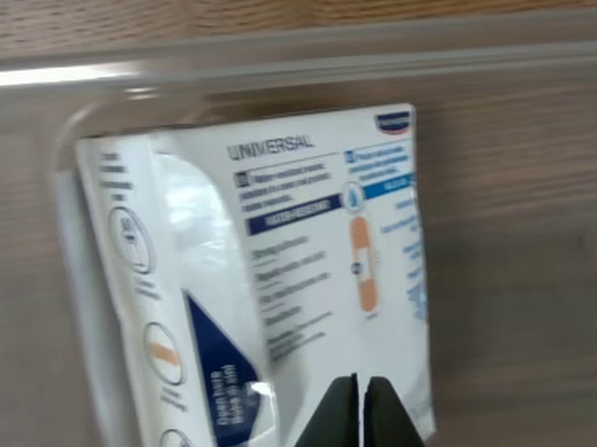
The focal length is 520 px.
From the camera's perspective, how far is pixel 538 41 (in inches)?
6.24

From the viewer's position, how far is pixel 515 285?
0.586ft

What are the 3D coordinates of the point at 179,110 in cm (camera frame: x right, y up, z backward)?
(-3.7, 3.6, -17.4)

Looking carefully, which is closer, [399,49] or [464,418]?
[399,49]

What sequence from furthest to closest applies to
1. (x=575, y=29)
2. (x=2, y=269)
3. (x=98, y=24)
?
(x=2, y=269), (x=98, y=24), (x=575, y=29)

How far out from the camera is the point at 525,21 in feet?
0.517

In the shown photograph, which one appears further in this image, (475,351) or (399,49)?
(475,351)

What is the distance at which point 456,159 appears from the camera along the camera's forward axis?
171 mm

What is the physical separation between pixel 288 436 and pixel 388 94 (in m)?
0.108

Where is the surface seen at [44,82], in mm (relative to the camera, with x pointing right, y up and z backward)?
(-83, 46, -183)

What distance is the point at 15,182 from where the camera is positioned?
0.193 meters

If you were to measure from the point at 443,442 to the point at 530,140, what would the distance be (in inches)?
4.69

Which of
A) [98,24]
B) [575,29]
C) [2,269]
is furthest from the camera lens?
[2,269]

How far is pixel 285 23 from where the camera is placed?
16.8cm

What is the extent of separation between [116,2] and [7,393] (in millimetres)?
151

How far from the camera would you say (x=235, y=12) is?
0.170 m

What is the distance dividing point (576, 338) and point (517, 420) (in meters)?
0.040

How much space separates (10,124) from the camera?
0.618 feet

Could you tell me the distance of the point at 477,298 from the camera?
0.182m

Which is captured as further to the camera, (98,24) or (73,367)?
(73,367)

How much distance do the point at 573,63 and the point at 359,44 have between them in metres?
0.070

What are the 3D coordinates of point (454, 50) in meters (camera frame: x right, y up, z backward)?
(0.051, 0.056, -0.163)

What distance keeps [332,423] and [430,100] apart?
123 millimetres
